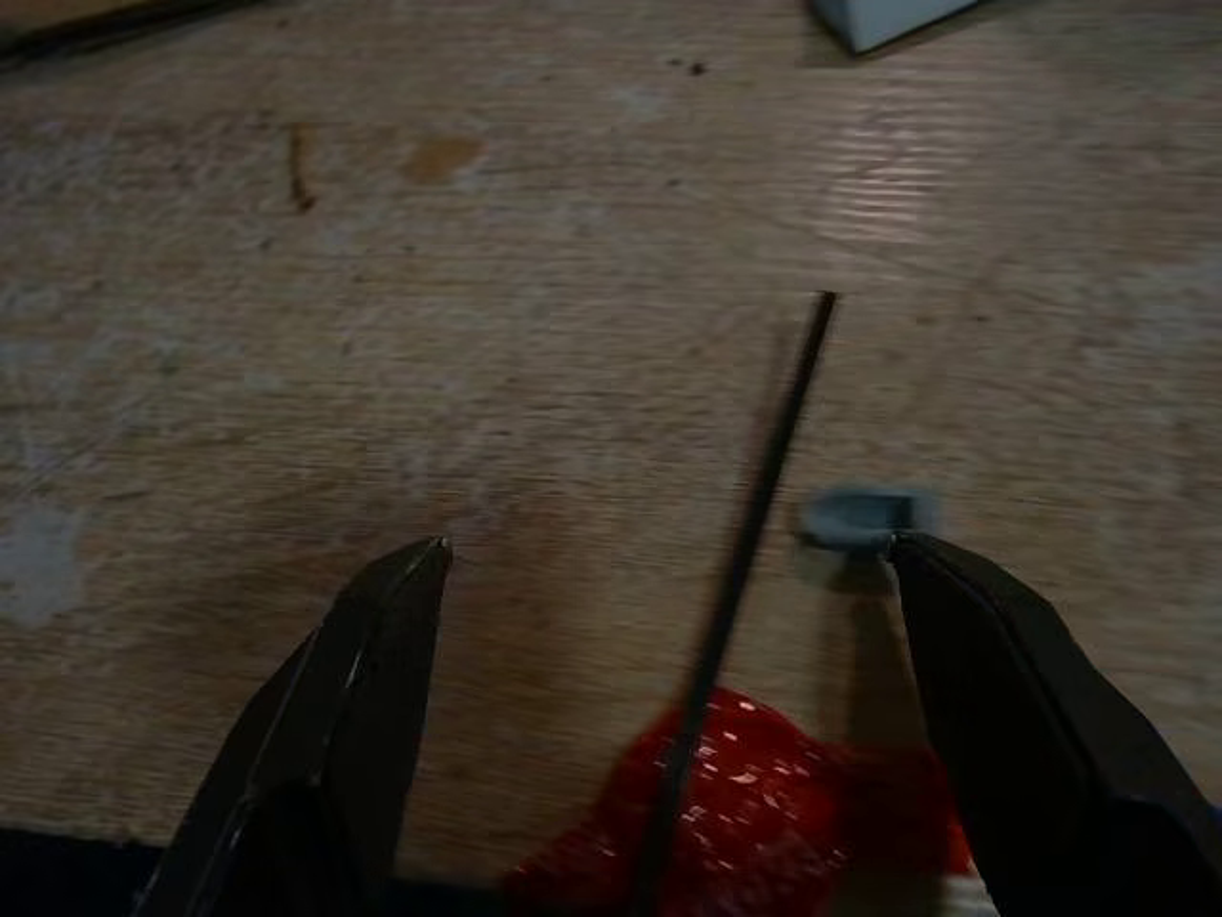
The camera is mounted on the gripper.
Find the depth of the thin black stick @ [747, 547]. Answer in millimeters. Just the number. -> 117
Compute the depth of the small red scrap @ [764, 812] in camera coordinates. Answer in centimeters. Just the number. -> 9.6
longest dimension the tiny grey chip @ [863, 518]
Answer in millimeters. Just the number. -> 19
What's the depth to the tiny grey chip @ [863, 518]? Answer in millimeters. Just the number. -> 117
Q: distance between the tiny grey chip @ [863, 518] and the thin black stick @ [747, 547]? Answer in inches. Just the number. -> 0.7
